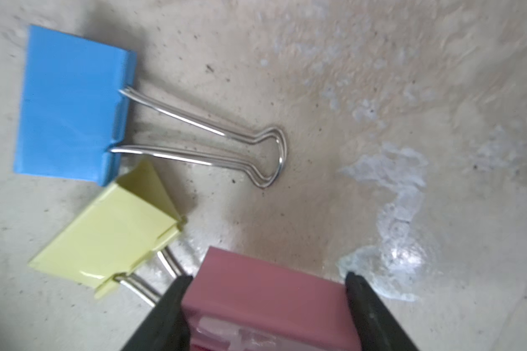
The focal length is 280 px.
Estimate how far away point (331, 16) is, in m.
0.106
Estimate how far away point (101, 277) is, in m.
0.118
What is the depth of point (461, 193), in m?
0.107
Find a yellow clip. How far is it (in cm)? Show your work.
Position in the image: (128, 224)
Edge pixels: (62, 277), (165, 191)
Apparent size = √((165 − 62)² + (277 − 191)²) = 134 px
Actual size ≈ 5.2 cm
Depth = focal length × actual size ÷ apparent size = 280 × 5.2 ÷ 134 = 10.9 cm
